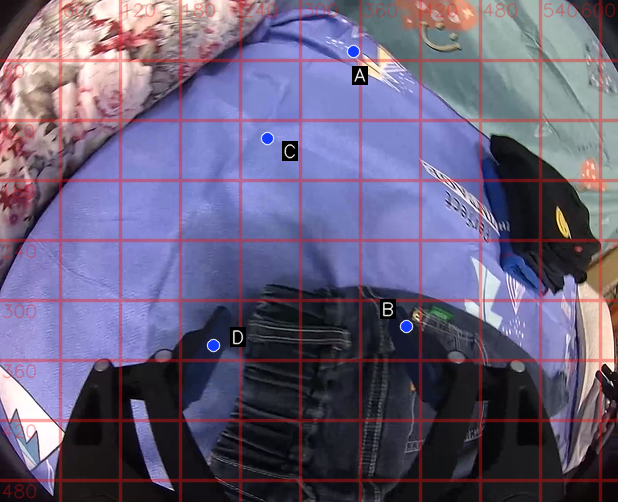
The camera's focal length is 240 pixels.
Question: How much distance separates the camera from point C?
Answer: 0.190 metres.

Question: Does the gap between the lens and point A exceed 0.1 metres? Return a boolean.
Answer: True

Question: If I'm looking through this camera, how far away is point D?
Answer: 0.083 metres.

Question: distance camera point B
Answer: 0.088 metres.

